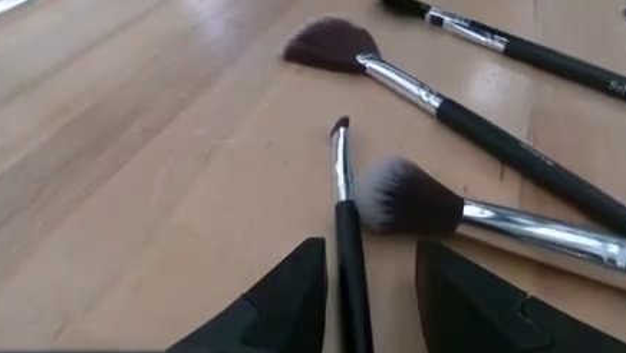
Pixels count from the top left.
Q1. Estimate how far from the lens the spot at pixel [151, 76] is. Give it in mm.
A1. The estimated depth of the spot at pixel [151, 76] from the camera is 156mm.

Q2. depth of the spot at pixel [345, 296]
Give it in mm.
A2. From the viewpoint of this photo, the spot at pixel [345, 296] is 100mm away.

Q3. Length of the straight line joining the spot at pixel [345, 296] and the spot at pixel [496, 15], in mm?
A3. From the spot at pixel [345, 296] to the spot at pixel [496, 15] it is 158mm.

Q4. i need the depth for the spot at pixel [395, 22]
Give it in mm.
A4. The spot at pixel [395, 22] sits 192mm from the camera.

